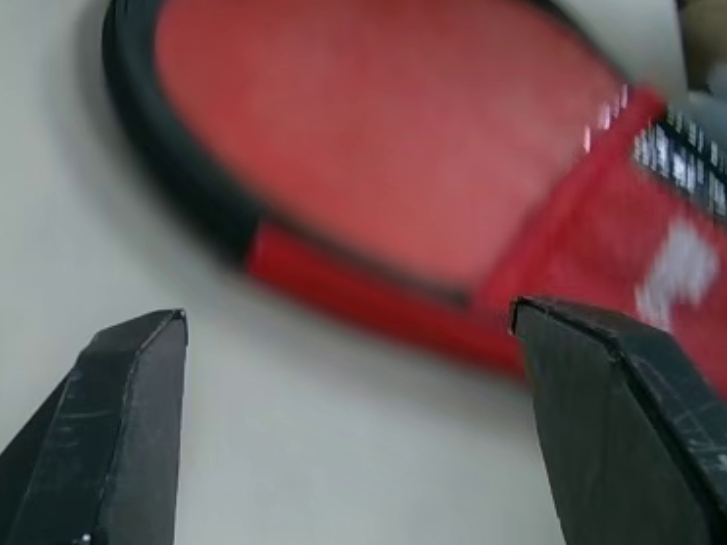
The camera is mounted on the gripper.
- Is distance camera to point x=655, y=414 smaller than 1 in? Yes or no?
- no
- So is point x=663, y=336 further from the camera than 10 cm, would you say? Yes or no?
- no
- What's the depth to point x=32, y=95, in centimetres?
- 20.0 cm
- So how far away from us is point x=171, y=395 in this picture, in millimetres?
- 91 mm
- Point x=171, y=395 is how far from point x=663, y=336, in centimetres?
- 5.5 cm
